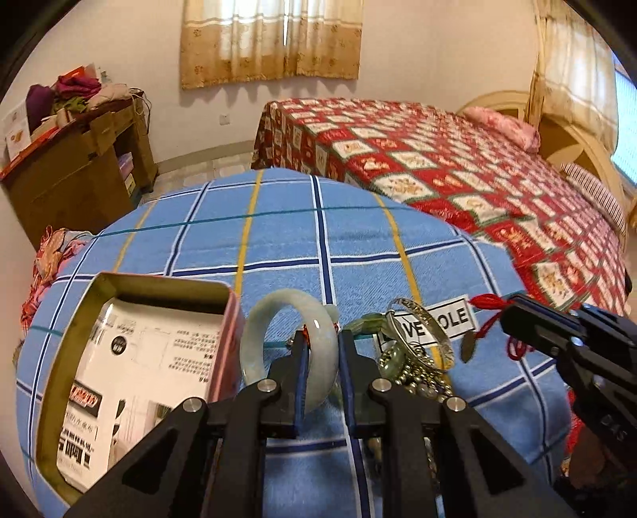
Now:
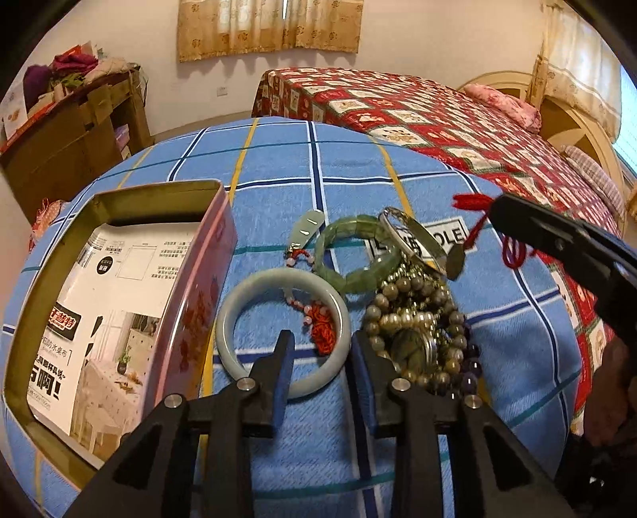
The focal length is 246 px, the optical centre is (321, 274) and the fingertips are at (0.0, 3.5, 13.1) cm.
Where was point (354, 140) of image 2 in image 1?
[361, 204]
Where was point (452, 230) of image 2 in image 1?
[457, 310]
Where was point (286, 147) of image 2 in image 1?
[292, 216]
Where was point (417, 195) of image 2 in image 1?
[424, 273]
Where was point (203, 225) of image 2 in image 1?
[222, 333]
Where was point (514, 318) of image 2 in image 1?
[510, 394]
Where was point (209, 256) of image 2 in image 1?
[229, 364]
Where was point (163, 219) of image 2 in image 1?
[172, 303]
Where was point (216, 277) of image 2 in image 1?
[235, 383]
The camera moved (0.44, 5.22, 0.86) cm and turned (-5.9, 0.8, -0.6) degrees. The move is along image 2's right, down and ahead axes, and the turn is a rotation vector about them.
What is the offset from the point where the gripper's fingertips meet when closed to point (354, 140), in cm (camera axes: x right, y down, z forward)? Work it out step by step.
In image 1: (361, 204)
Lens distortion: too large to triangulate
Estimated depth ≈ 26.9 cm
Right of the camera ≈ 4.1 cm
Down from the camera ≈ -16.6 cm
From the fingertips = (right, down, depth) − fingertips = (4.1, -16.6, 26.9) − (0.0, 3.5, 13.1) = (4.1, -20.1, 13.8) cm
Between the fingers? no
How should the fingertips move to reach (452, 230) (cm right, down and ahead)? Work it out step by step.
In image 1: (457, 310)
Lens distortion: too large to triangulate
Estimated depth ≈ 18.9 cm
Right of the camera ≈ 11.4 cm
Down from the camera ≈ -3.9 cm
From the fingertips = (right, down, depth) − fingertips = (11.4, -3.9, 18.9) − (0.0, 3.5, 13.1) = (11.4, -7.4, 5.8) cm
Between the fingers? no
